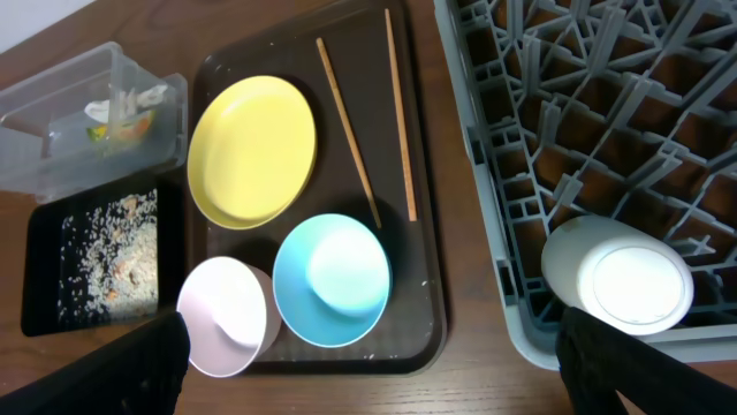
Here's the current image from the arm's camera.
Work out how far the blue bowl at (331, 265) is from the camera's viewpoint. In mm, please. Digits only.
384
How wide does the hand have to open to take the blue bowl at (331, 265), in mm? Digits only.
112
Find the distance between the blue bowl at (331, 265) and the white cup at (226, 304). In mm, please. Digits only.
140
